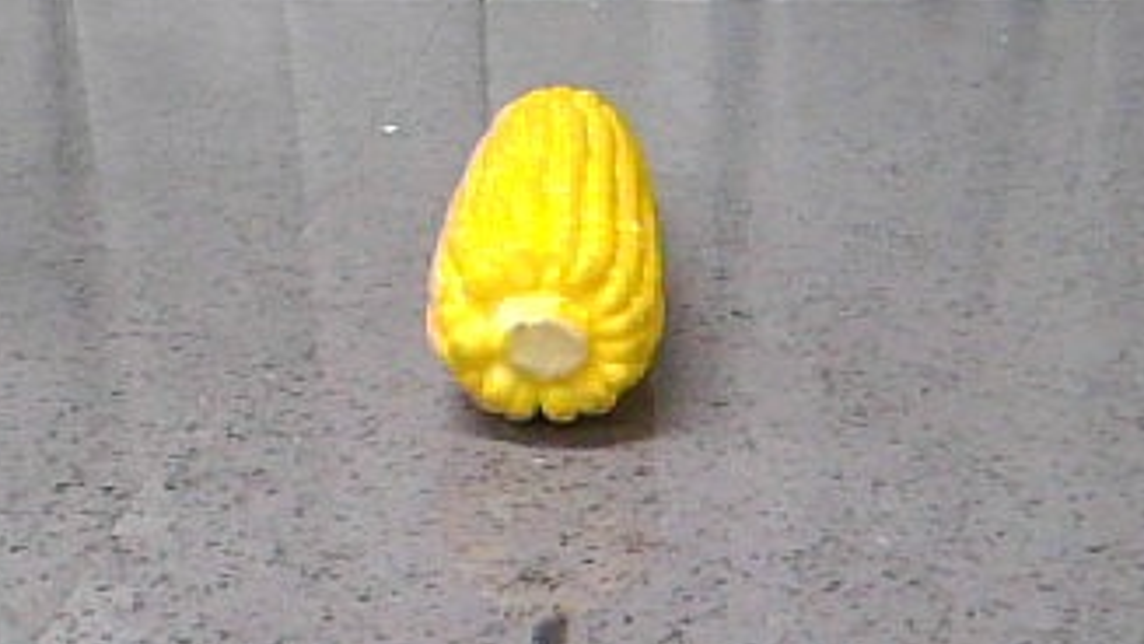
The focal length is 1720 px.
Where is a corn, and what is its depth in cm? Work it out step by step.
Location: (547, 250)
Edge pixels: (432, 255), (662, 255)
Size in pixels = 662 − 432 = 230 px
Real size ≈ 5.0 cm
Distance from the camera = focal length × real size / size in pixels = 1720 × 5.0 / 230 = 37.4 cm
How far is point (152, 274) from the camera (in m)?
0.471
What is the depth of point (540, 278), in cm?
35.6
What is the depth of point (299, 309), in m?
0.445
